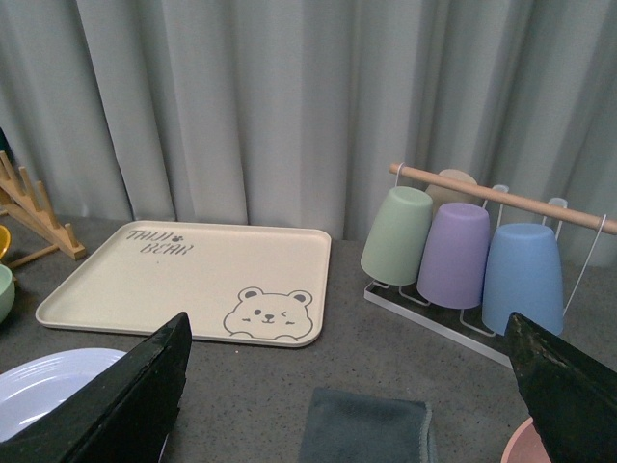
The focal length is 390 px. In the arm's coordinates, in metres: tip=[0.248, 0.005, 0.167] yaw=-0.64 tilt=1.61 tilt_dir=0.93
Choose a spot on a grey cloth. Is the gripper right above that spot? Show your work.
Grey cloth: at (366, 428)
Spot straight below the gripper: below the image
Gap right in the image ~ 0.042 m
Gap up in the image ~ 0.157 m
Image right, in the arm's axes = (cos(yaw), sin(yaw)) = (cos(-0.64), sin(-0.64)) = (0.802, -0.597)
Image up, in the arm's axes = (-sin(yaw), cos(yaw)) = (0.597, 0.802)
Move = gap right * image right + gap up * image up = 0.042 * (0.802, -0.597) + 0.157 * (0.597, 0.802) = (0.127, 0.101) m
Target = tip + move = (0.248, 0.005) + (0.127, 0.101) = (0.375, 0.106) m
Length of the move = sqrt(0.127**2 + 0.101**2) = 0.162 m
Lined up (within 0.02 m)? 0.162 >= 0.02, so no
